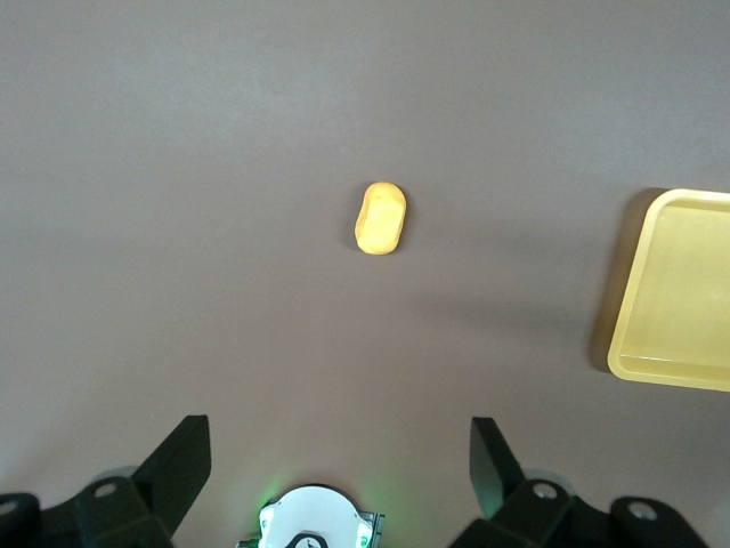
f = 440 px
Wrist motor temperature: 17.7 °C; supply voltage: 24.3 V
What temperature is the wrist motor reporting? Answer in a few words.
17.7 °C
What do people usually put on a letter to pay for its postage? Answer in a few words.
A postage stamp
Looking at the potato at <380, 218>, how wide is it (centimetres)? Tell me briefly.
The potato at <380, 218> is approximately 5.9 cm in width.
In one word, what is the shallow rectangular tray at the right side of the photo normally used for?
Holding
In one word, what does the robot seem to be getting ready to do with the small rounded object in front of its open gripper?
Grasping
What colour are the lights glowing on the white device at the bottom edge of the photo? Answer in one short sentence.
The lights are green.
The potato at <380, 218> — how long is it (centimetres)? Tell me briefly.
Taking its longest dimension, the potato at <380, 218> measures about 9.3 cm.
